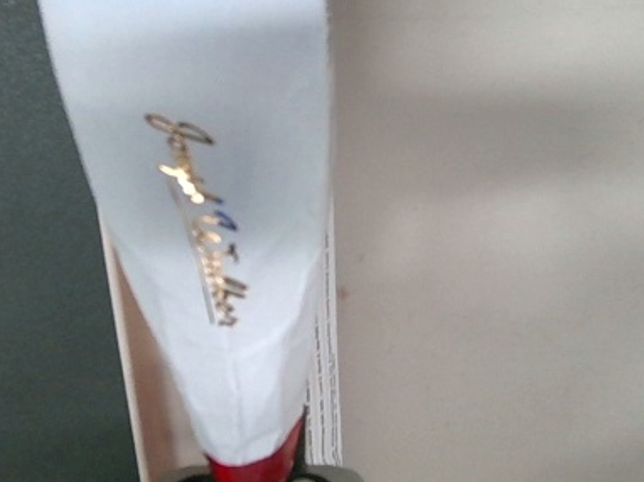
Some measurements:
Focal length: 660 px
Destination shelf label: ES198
Question: Which is closest to the camera between the surface at (240, 140) and the surface at (370, 125)? Format: JSON
Answer: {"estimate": "surface at (240, 140)"}

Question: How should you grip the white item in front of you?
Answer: Gently, to avoid creasing it

Question: What depth does the camera see the point near (208, 194) at, in cm? No need to be exact. Format: JSON
Answer: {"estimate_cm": 9}

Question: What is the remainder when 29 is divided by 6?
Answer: 5

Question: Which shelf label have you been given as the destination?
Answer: The destination shelf label is ES198.

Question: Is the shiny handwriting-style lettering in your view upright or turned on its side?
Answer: Turned on its side

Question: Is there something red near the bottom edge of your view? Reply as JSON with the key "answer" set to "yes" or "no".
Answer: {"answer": "yes"}

